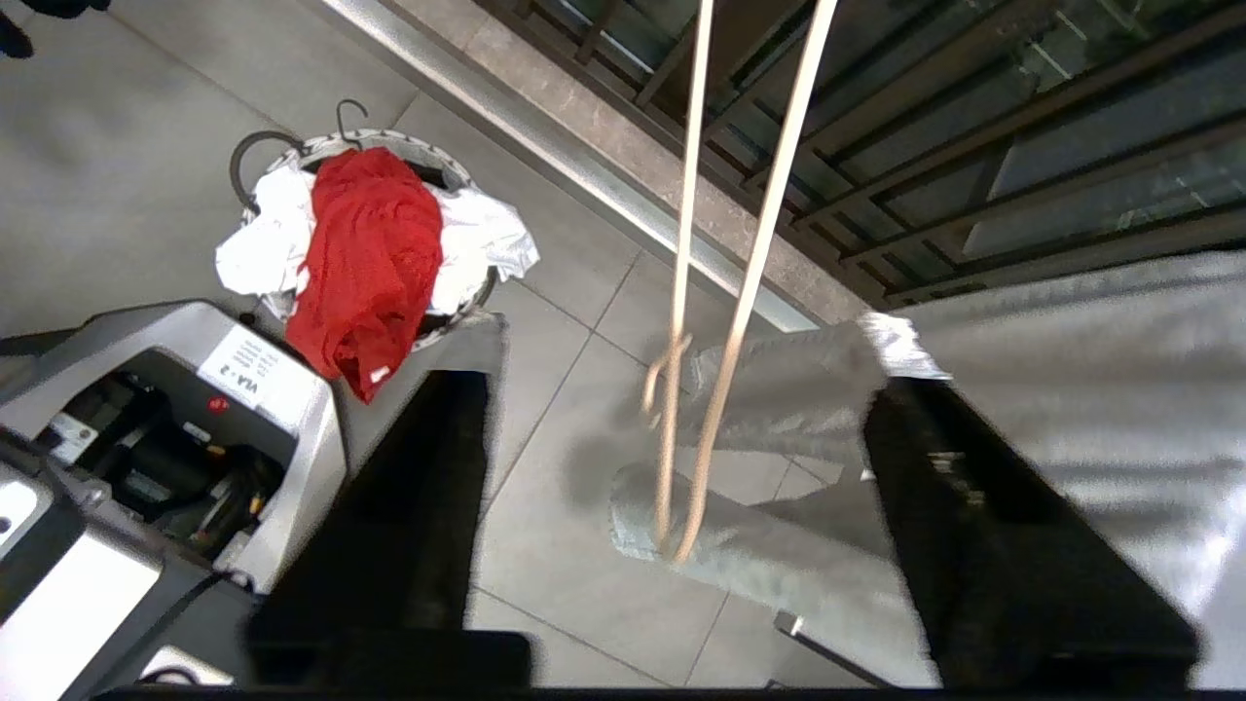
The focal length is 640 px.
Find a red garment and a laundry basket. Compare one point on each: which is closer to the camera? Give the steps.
Red garment: pixel (374, 254), depth: about 99.3 cm
Laundry basket: pixel (430, 162), depth: about 110.0 cm
Comparison: 99.3 < 110.0
Closer: red garment
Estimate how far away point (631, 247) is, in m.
1.559
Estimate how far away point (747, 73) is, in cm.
102.9
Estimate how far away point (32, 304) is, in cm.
118.2
